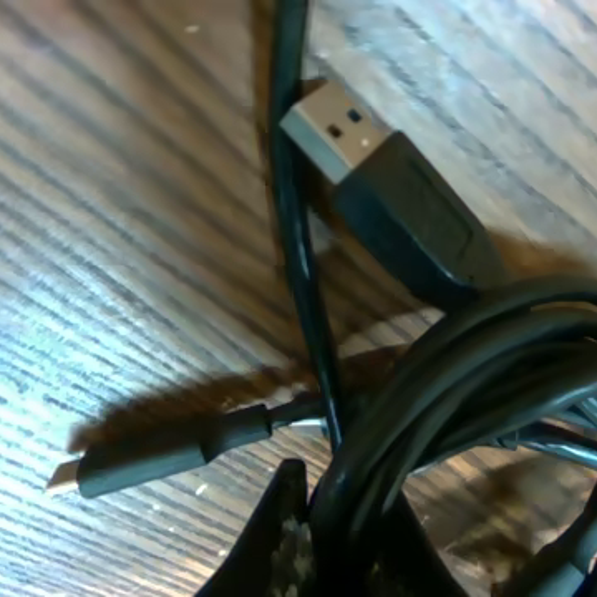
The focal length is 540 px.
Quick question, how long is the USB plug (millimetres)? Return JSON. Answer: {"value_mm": 41}
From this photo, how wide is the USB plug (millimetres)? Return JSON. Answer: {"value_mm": 17}
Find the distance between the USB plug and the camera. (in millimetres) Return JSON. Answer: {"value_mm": 83}
